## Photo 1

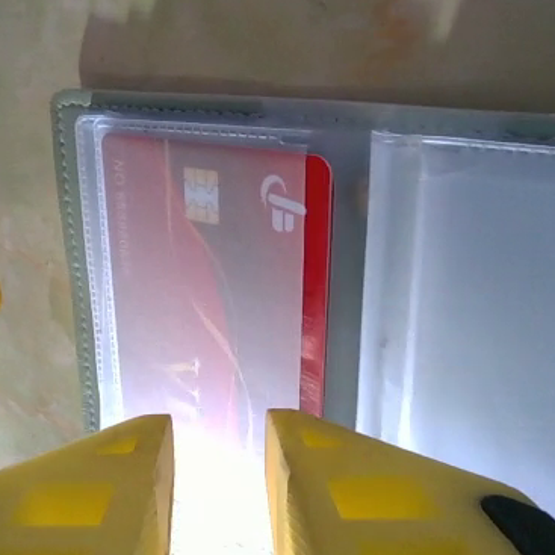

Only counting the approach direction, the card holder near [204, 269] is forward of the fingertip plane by 3.7 centimeters.
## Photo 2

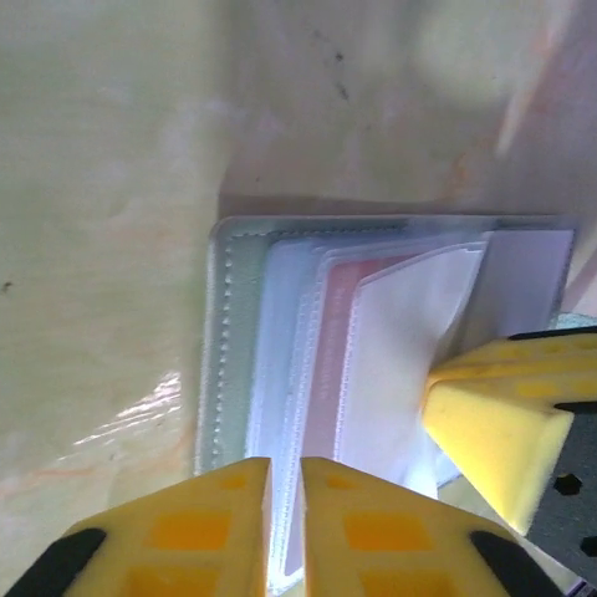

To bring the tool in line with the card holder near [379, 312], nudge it right.
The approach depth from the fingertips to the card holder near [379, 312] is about 3.8 centimeters.
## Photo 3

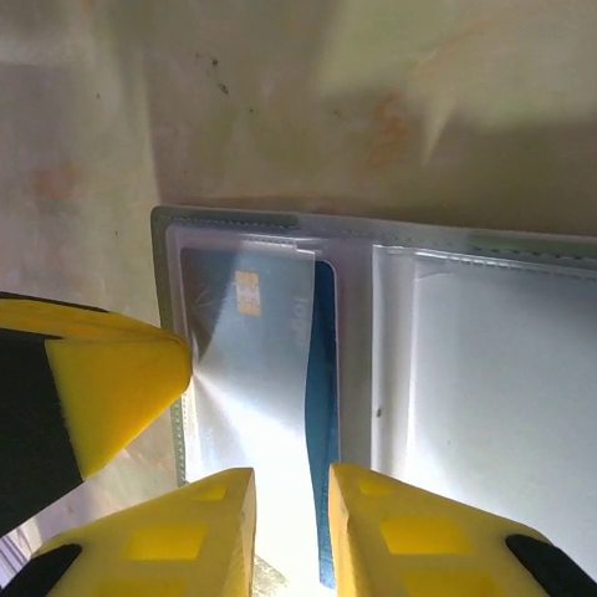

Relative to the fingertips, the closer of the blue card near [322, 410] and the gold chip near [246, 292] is the blue card.
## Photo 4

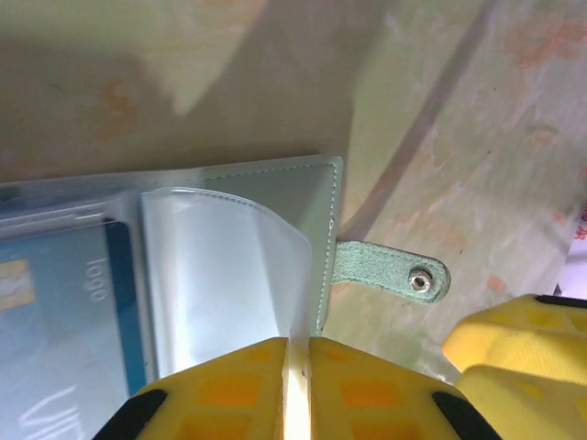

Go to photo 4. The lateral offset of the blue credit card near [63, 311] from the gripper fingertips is 5.6 centimeters left.
